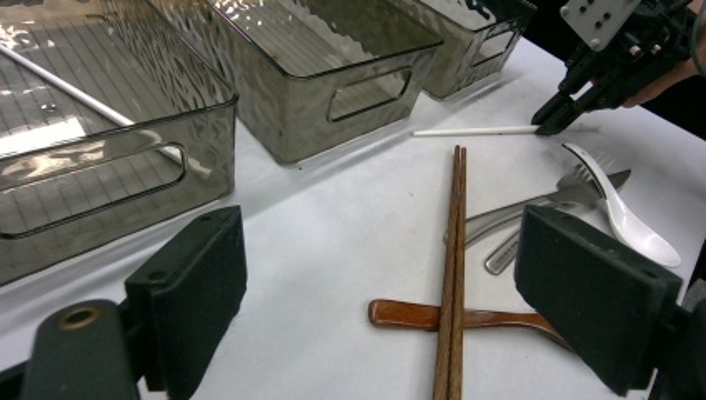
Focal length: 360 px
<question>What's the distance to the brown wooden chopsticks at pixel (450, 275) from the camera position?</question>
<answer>approx. 23 cm</answer>
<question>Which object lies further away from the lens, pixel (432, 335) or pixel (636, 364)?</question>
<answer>pixel (432, 335)</answer>
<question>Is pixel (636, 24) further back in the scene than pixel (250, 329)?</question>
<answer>yes</answer>
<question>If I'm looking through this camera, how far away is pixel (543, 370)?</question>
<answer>approx. 21 cm</answer>
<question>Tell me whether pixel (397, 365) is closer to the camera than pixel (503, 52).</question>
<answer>yes</answer>
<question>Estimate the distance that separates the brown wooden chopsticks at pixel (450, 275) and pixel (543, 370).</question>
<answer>approx. 8 cm</answer>
